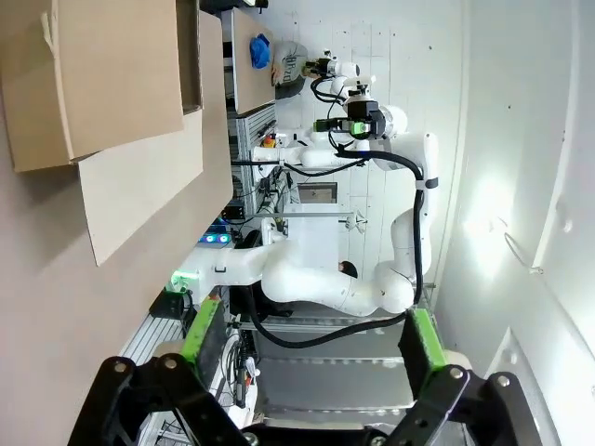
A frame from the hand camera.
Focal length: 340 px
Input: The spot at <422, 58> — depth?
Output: approx. 282.7 centimetres
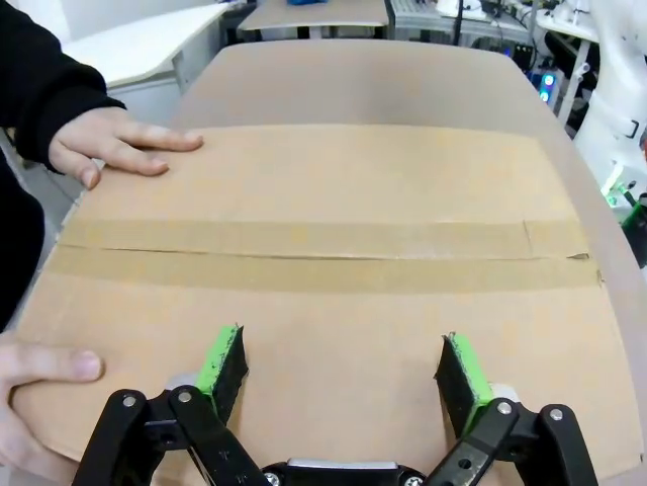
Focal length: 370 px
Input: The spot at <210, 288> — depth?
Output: approx. 18.2 centimetres
